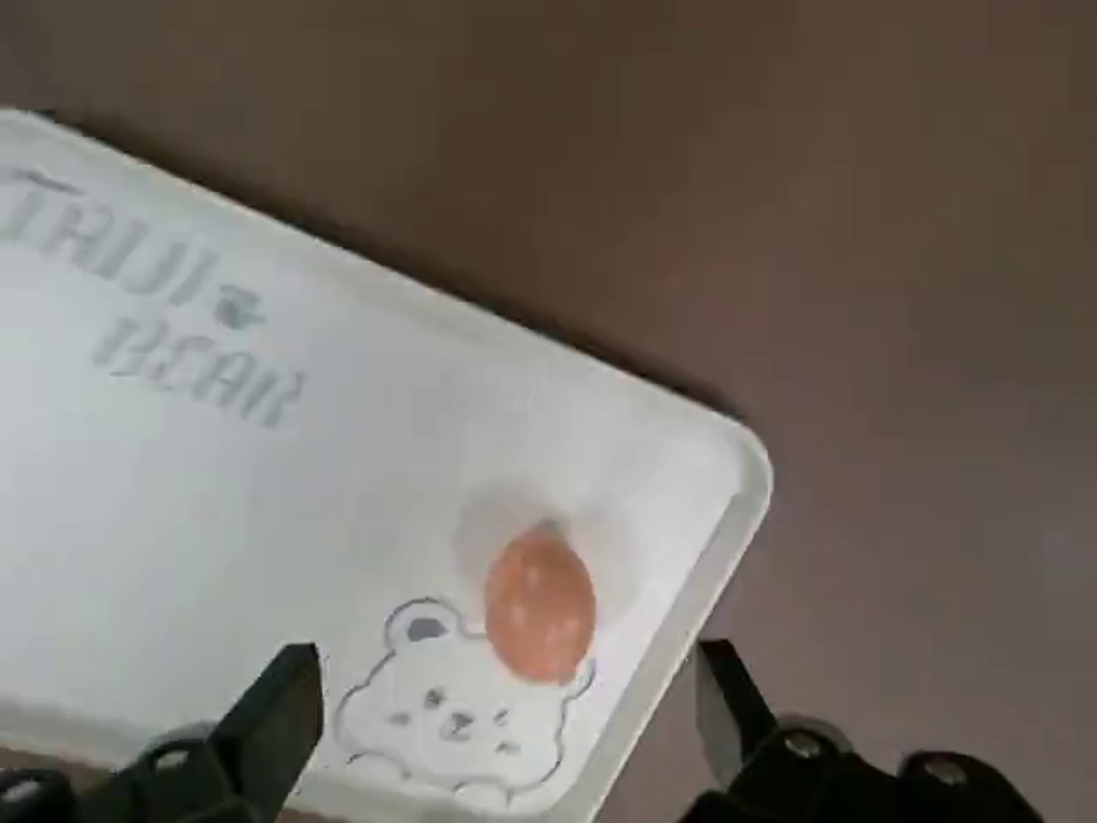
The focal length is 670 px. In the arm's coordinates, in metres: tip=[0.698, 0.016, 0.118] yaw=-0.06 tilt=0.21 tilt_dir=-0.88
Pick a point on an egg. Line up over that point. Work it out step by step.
Egg: pixel (539, 592)
Going straight down, the gripper lands at: (490, 483)
Error right in the image ≈ 0.015 m
Error up in the image ≈ -0.032 m
Image right, in the arm's axes = (cos(yaw), sin(yaw)) = (cos(-0.06), sin(-0.06)) = (0.998, -0.060)
Image up, in the arm's axes = (-sin(yaw), cos(yaw)) = (0.060, 0.998)
Move = error right × image right + error up × image up = 0.015 × (0.998, -0.060) + (-0.032) × (0.060, 0.998) = (0.013, -0.033) m
New position = tip + move = (0.698, 0.016) + (0.013, -0.033) = (0.711, -0.017) m
Length of the move = √(0.013² + (-0.033)²) = 0.035 m
Lined up already (within 0.02 m)? 0.035 ≥ 0.02, so no
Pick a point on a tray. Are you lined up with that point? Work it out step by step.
Tray: pixel (268, 441)
Going straight down, the gripper lands at: (490, 483)
Error right in the image ≈ -0.080 m
Error up in the image ≈ 0.021 m
Image right, in the arm's axes = (cos(yaw), sin(yaw)) = (cos(-0.06), sin(-0.06)) = (0.998, -0.060)
Image up, in the arm's axes = (-sin(yaw), cos(yaw)) = (0.060, 0.998)
Move = error right × image right + error up × image up = -0.080 × (0.998, -0.060) + 0.021 × (0.060, 0.998) = (-0.079, 0.026) m
New position = tip + move = (0.698, 0.016) + (-0.079, 0.026) = (0.619, 0.042) m
Length of the move = √((-0.079)² + 0.026²) = 0.083 m
Lined up (within 0.02 m)? 0.083 ≥ 0.02, so no
